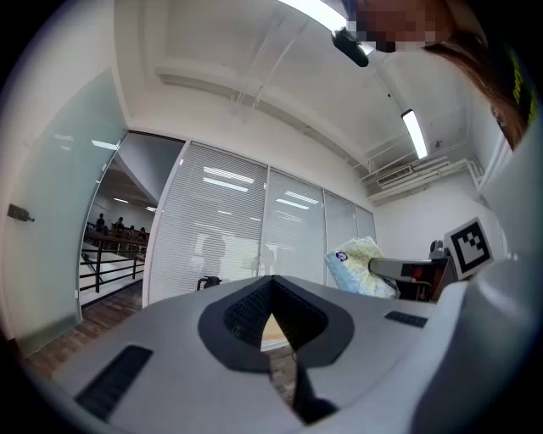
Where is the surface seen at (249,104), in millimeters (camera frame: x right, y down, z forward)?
(-412, -1994, 1845)

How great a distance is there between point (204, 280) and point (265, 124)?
2.42 metres

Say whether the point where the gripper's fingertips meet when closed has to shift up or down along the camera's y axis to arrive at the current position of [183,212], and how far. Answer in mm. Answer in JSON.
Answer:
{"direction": "up", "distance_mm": 88}

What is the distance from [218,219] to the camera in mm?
1289

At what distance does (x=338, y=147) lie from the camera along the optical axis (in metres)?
2.65

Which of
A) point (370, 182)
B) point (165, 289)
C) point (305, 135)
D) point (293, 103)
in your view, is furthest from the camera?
point (370, 182)

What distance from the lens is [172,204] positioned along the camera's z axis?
3.579 ft

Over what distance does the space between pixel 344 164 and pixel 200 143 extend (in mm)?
3196

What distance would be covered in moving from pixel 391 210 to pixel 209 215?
14.089ft

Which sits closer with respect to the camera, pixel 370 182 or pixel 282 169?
pixel 282 169

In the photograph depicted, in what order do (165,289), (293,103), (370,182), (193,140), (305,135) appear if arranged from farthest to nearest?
(370,182)
(305,135)
(293,103)
(193,140)
(165,289)

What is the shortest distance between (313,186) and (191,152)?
1.88m

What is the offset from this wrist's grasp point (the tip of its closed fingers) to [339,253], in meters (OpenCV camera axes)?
(0.116, 0.016, 0.103)

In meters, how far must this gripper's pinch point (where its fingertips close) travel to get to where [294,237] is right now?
1.59

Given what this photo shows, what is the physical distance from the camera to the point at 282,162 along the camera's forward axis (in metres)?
1.91

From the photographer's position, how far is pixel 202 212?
1.23 metres

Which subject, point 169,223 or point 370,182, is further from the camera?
point 370,182

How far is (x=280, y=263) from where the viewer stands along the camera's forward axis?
1469mm

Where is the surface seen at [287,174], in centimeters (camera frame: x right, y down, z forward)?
(22.7, -62.7, 186.0)

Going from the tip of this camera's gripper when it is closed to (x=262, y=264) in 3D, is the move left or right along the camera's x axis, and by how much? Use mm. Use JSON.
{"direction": "left", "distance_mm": 113}

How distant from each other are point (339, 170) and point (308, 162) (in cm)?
104.6

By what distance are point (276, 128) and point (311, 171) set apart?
1026 millimetres

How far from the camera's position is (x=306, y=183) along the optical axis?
2.04m

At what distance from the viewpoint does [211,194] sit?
1312 millimetres

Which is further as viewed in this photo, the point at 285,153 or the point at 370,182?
the point at 370,182

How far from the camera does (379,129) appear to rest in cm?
188.2

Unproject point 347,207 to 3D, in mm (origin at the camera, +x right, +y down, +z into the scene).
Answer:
(1595, -181, 2479)
